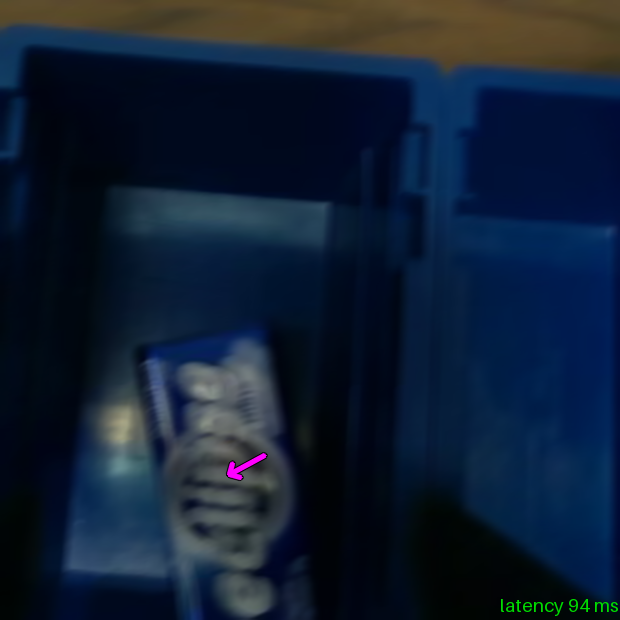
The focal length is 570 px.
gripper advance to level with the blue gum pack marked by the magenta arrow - 36 millimeters
